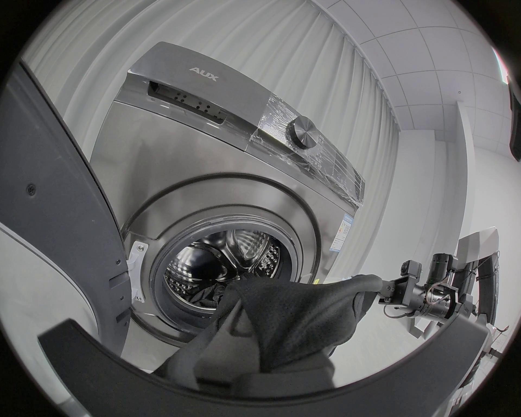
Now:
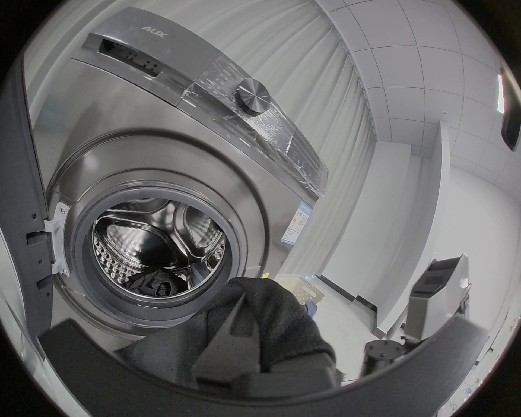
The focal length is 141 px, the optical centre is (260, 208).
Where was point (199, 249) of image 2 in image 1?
[247, 260]
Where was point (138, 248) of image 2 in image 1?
[190, 264]
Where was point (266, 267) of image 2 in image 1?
[317, 274]
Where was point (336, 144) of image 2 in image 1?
[361, 142]
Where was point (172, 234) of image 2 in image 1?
[224, 250]
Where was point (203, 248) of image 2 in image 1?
[251, 259]
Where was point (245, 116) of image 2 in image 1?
[300, 152]
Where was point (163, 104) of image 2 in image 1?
[233, 149]
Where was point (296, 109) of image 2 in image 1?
[319, 114]
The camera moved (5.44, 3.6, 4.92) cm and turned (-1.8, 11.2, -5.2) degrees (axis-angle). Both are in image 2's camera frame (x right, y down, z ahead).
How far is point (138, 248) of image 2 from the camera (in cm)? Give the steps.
In image 1: (190, 264)
Lens distortion: too large to triangulate
Estimated depth ≈ 41.1 cm
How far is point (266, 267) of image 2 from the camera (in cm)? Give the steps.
In image 1: (317, 274)
Lens distortion: too large to triangulate
Estimated depth ≈ 33.9 cm
